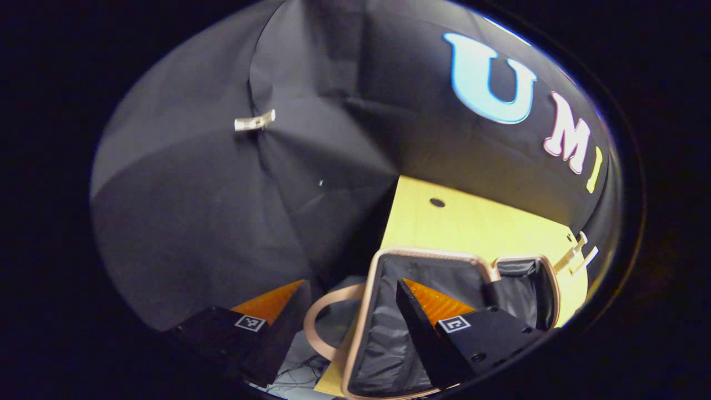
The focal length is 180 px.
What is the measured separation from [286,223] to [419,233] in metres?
0.34

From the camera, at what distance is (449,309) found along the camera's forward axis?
8.2 centimetres

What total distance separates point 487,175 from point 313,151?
58.6cm

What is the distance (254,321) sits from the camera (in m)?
0.06

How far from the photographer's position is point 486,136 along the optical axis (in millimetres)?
402

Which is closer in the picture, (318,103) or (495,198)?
(318,103)

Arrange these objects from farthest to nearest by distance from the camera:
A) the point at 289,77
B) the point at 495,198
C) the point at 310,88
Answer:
the point at 495,198 > the point at 310,88 > the point at 289,77

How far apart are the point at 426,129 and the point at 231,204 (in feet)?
1.85

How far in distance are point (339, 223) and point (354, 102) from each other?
1.632 ft

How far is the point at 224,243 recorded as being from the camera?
1.067 ft

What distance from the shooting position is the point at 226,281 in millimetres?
326

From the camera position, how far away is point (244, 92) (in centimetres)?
25.9

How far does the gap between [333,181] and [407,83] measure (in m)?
0.42

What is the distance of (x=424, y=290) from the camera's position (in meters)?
0.12

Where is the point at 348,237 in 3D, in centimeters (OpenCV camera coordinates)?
(-4.8, 16.6, 77.6)

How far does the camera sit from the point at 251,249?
38.0cm

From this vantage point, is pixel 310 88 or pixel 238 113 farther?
pixel 310 88

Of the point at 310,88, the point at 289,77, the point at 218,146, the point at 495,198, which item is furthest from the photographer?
the point at 495,198

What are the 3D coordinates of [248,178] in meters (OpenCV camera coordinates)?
(-0.255, -0.068, 0.353)

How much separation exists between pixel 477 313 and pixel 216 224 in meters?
0.46

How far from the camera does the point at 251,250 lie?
1.248 ft

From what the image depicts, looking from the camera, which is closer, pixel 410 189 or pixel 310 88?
pixel 310 88

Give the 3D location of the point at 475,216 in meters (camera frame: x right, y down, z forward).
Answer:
(0.375, 0.047, 0.495)
